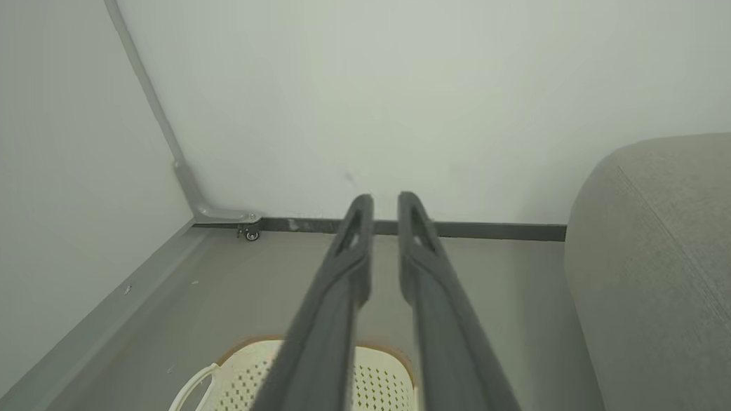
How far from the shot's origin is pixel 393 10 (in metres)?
0.665

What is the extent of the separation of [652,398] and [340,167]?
0.733m

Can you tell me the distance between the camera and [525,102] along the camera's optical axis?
0.684 metres

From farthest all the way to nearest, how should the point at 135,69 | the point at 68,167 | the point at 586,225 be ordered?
the point at 135,69, the point at 68,167, the point at 586,225

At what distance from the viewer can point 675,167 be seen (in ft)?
1.307

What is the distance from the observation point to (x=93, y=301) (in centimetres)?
75.9

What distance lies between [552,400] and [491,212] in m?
0.424

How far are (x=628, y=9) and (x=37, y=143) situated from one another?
1097mm

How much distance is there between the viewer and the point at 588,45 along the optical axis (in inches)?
23.76

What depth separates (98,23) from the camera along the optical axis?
80.3 cm

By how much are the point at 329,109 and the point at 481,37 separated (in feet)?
1.157

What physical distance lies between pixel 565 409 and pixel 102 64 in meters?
1.170

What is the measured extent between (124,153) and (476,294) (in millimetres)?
901

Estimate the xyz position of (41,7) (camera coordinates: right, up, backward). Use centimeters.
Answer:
(-65.0, 39.9, -68.6)

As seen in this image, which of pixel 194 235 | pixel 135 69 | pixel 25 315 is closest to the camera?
pixel 25 315

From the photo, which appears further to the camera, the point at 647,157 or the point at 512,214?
the point at 512,214

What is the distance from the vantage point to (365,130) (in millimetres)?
818

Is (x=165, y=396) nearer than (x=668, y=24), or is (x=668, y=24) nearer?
(x=668, y=24)

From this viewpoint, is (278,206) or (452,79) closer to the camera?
(452,79)

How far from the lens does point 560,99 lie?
663 millimetres

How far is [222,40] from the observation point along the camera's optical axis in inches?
31.63

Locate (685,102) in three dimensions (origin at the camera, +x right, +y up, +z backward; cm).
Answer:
(57.0, 18.4, -60.3)

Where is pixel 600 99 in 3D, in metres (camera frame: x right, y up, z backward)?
(0.436, 0.198, -0.642)
